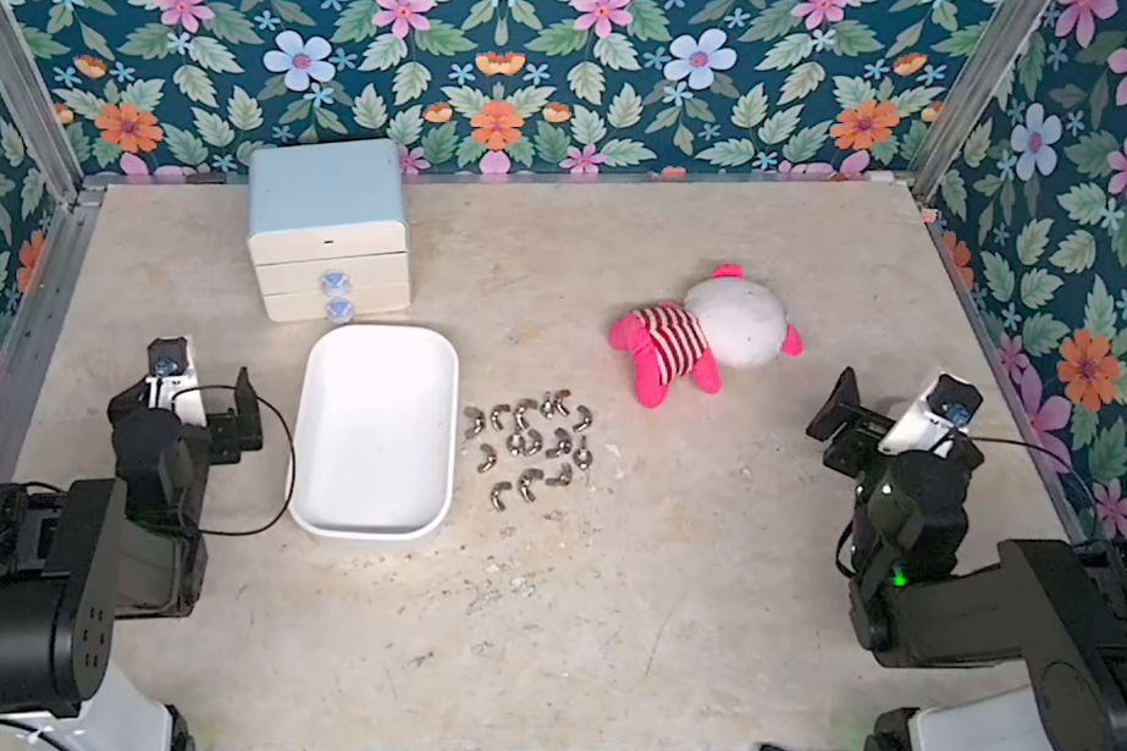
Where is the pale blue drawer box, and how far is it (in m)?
(327, 231), 0.991 m
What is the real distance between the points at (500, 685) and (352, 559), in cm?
18.5
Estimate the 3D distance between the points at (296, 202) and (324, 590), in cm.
40.7
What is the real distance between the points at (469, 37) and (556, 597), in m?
0.647
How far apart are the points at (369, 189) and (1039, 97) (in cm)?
78.5
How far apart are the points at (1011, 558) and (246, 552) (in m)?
0.679
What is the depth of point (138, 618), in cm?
68.2
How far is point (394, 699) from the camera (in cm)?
82.0
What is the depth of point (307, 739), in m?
0.800
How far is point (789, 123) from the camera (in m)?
1.203
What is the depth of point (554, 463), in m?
0.958
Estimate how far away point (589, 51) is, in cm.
111.4
